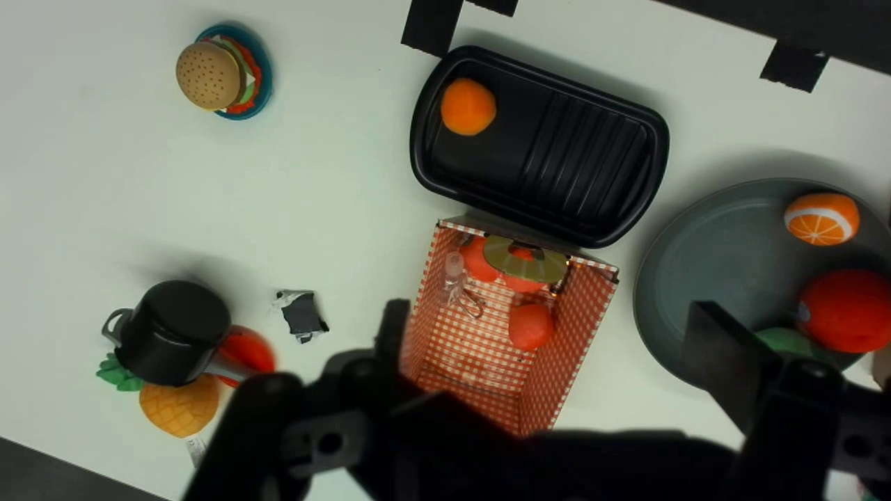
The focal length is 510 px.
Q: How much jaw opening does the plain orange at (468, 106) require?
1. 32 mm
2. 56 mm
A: 2
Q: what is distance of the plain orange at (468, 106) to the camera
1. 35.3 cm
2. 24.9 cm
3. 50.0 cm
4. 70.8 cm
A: 3
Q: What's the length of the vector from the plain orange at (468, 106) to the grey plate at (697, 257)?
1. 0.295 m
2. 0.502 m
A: 1
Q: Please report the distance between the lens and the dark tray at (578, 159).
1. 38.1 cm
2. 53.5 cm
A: 2
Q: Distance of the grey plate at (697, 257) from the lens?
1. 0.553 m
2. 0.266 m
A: 1
